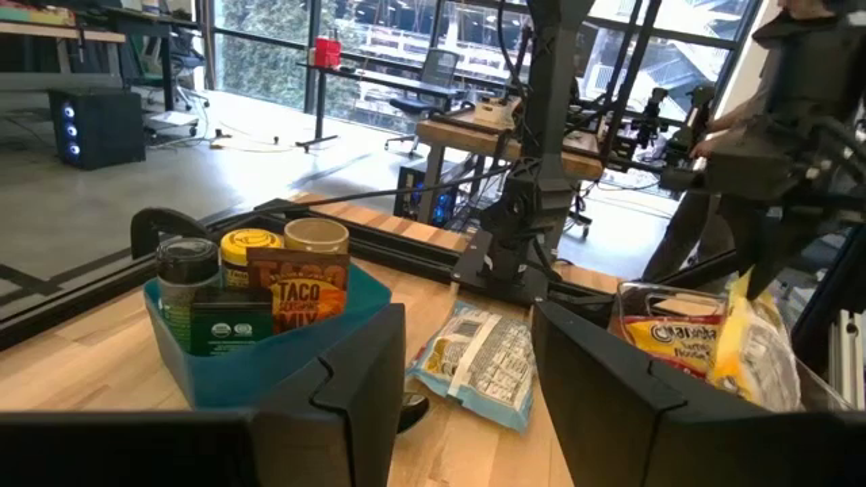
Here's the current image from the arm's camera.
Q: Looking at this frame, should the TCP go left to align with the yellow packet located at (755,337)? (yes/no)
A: No
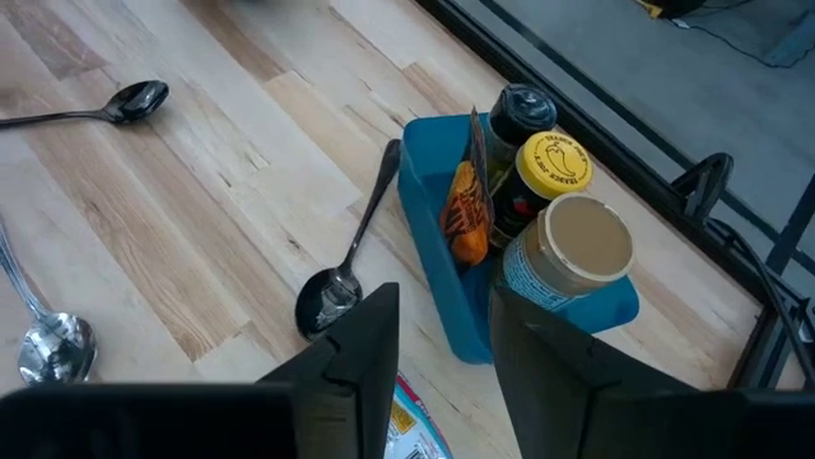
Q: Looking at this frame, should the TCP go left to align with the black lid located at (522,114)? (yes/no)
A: No
